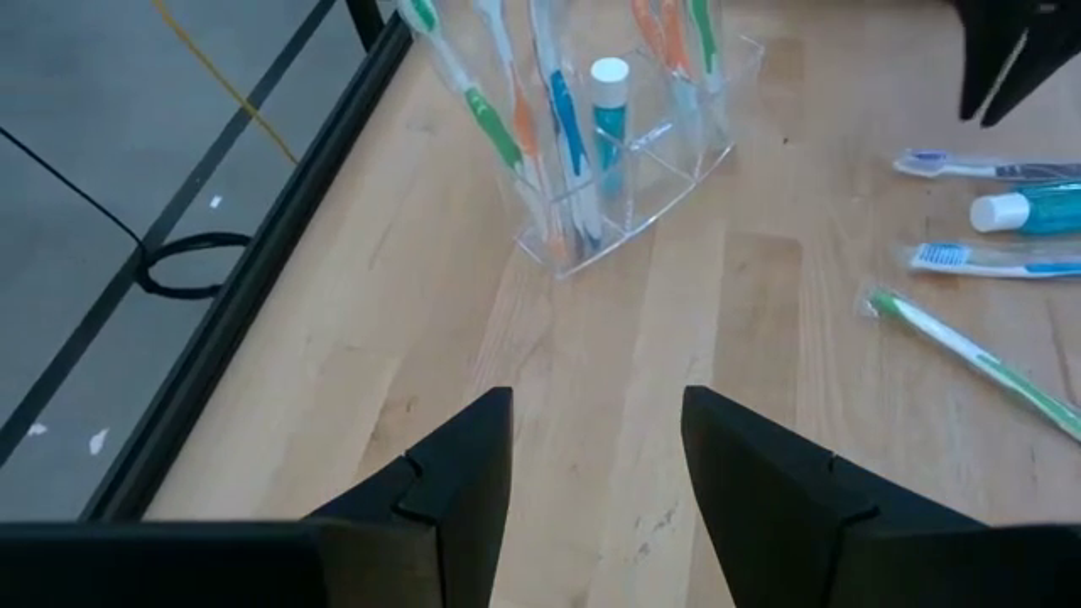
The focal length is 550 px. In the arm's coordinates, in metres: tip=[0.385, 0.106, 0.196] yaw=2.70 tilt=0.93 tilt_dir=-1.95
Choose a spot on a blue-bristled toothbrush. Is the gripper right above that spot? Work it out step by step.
Blue-bristled toothbrush: at (583, 201)
Spot straight below the gripper: (601, 561)
Offset right in the image ≈ 0.002 m
Offset up in the image ≈ 0.195 m
Image right, in the arm's axes = (cos(yaw), sin(yaw)) = (cos(2.70), sin(2.70)) = (-0.904, 0.427)
Image up, in the arm's axes = (-sin(yaw), cos(yaw)) = (-0.427, -0.904)
Move = offset right × image right + offset up × image up = 0.002 × (-0.904, 0.427) + 0.195 × (-0.427, -0.904) = (-0.085, -0.175) m
New position = tip + move = (0.385, 0.106) + (-0.085, -0.175) = (0.300, -0.069) m
Length of the move = √((-0.085)² + (-0.175)²) = 0.195 m
Lined up (within 0.02 m)? 0.195 ≥ 0.02, so no
